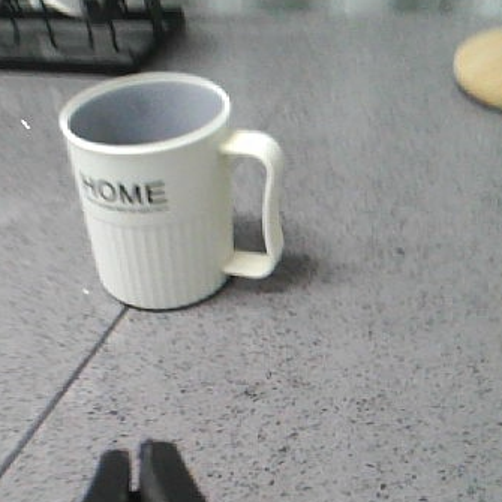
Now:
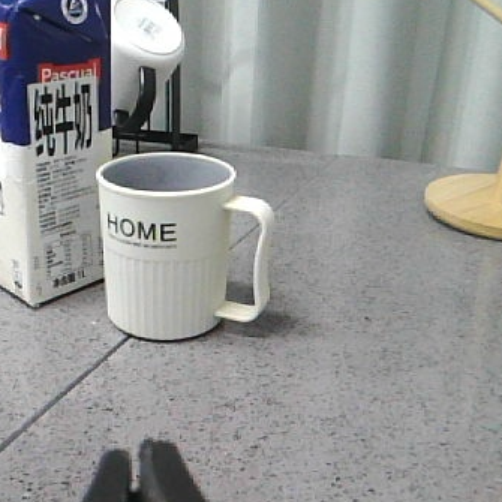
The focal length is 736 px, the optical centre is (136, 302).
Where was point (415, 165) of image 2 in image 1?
[438, 17]
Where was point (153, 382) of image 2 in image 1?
[160, 369]
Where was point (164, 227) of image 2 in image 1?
[150, 187]
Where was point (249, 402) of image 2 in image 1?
[272, 386]
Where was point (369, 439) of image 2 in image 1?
[415, 426]
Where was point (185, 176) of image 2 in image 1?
[169, 114]
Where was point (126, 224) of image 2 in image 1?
[105, 187]
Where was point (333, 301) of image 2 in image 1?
[358, 229]
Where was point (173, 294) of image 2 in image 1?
[172, 260]
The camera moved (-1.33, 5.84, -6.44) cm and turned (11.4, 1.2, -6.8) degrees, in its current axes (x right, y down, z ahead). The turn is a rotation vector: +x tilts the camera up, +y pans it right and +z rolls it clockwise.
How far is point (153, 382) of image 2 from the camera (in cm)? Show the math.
Match in image 1: (160, 369)
Lens distortion: small
With the camera's turn undone = (160, 369) rotated by (-11.4, -1.2, 6.8) degrees = (128, 523)
Disparity in y = 523 - 382 = 141 px
Pixels from centre = 523 - 302 = 221 px
Depth = (focal length * move down - pixels from centre * move ahead) / disparity = (736 * 5.84 - 221 * (-6.44)) / 141 = (4298.24 - (-1423.24)) / 141 = 5721.48 / 141 = 40.6 cm
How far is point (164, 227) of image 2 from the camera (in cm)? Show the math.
Match in image 1: (150, 187)
Lens distortion: small
With the camera's turn undone = (150, 187) rotated by (-11.4, -1.2, 6.8) degrees = (139, 336)
Disparity in y = 336 - 227 = 109 px
Pixels from centre = 336 - 302 = 34 px
Depth = (focal length * move down - pixels from centre * move ahead) / disparity = (736 * 5.84 - 34 * (-6.44)) / 109 = (4298.24 - (-218.96)) / 109 = 4517.2 / 109 = 41.4 cm
